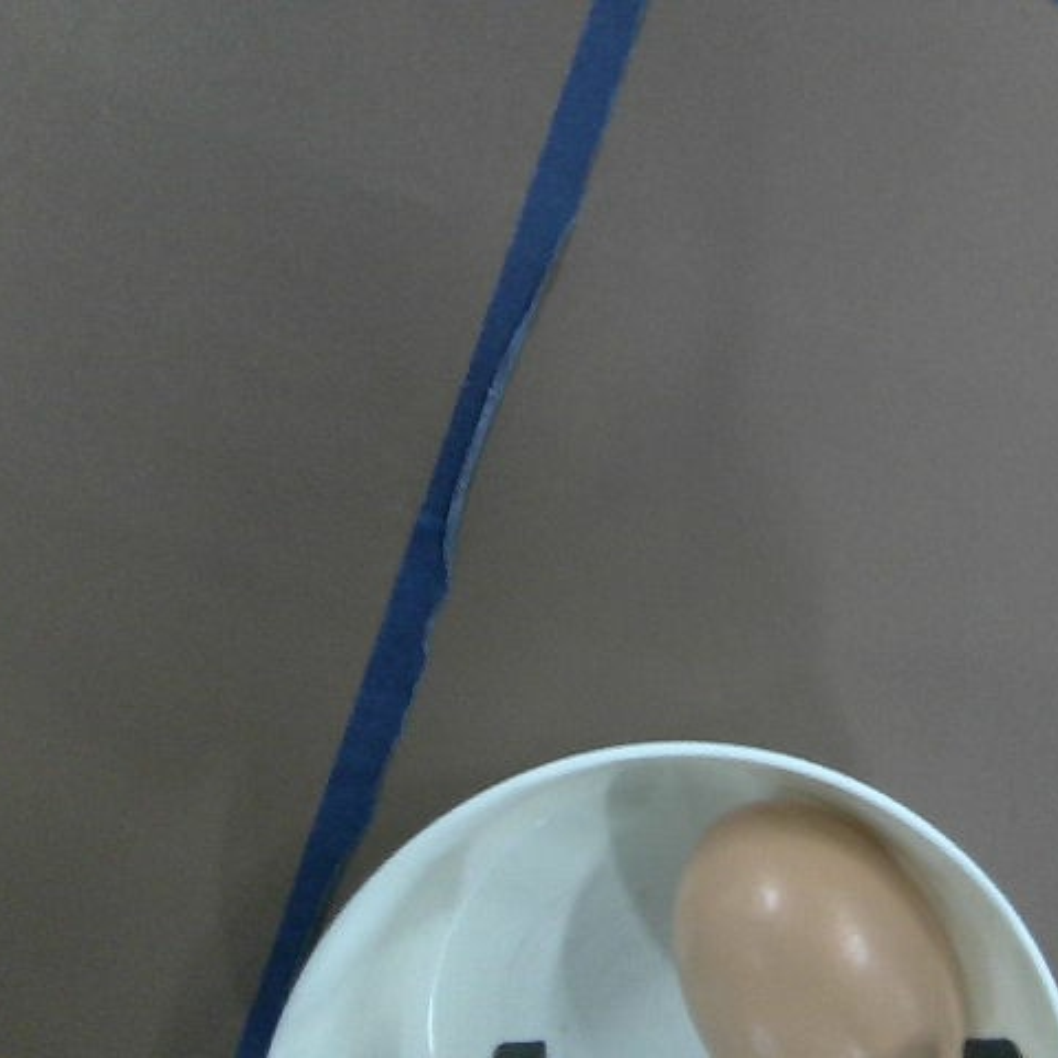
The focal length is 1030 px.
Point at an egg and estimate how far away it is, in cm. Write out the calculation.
Position in the image: (810, 948)
Opposite edges: (673, 930), (942, 930)
Apparent size = 942 - 673 = 269 px
Physical size: about 4.4 cm
Distance from the camera = focal length * physical size / apparent size = 1030 * 4.4 / 269 = 16.8 cm
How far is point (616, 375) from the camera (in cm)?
19.5
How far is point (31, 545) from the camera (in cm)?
19.0
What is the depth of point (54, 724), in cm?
19.0
